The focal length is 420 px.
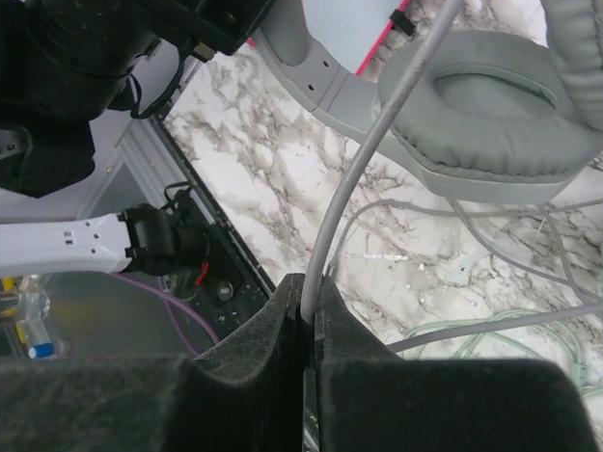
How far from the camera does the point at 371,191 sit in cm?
51.7

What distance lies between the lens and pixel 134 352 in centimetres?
75.0

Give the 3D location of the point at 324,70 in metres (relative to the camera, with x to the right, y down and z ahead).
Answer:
(0.013, -0.088, 0.236)

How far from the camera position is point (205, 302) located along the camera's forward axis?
0.660 m

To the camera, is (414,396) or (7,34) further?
(7,34)

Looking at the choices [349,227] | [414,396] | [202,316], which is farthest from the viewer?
[202,316]

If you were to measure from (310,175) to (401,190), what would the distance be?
13.2 cm

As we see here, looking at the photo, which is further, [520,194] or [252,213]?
[252,213]

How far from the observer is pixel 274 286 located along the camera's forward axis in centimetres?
59.3

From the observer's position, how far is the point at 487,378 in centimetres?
3.2

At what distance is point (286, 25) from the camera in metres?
0.210

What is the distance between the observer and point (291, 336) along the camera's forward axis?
0.332 ft

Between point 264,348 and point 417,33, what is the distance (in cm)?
50.4

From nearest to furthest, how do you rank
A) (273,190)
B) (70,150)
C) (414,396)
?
(414,396) < (70,150) < (273,190)

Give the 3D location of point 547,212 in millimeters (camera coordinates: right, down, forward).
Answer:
(250, -14, 407)

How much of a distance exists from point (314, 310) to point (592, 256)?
0.386 m

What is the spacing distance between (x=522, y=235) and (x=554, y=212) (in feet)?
0.124

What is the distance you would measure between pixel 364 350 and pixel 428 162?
14.2 centimetres

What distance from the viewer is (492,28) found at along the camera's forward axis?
44.5cm

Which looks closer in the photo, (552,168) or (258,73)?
(552,168)

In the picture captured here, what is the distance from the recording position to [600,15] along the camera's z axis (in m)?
0.141

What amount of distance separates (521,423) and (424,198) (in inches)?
18.52

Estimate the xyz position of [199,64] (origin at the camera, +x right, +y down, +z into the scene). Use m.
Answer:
(-0.167, -0.266, 0.699)
